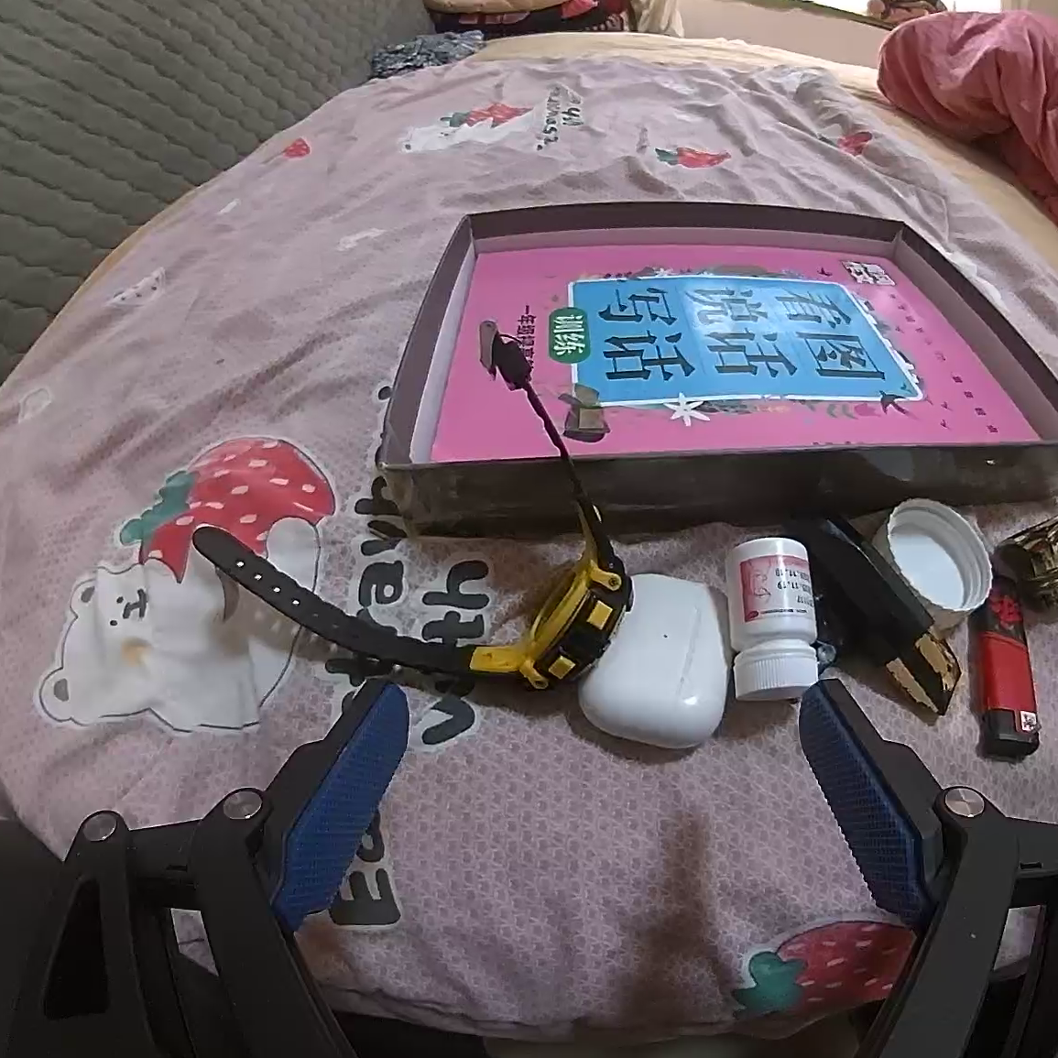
Q: What gripper opening do I need for the small white pill bottle at column 768, row 572?
A: 2.5 cm
Q: Find the depth of the strawberry-print bedspread at column 550, row 878.
A: 13.9 cm
Q: I want to know how far the strawberry-print bedspread at column 550, row 878 is from the small white pill bottle at column 768, row 572.
A: 11.0 cm
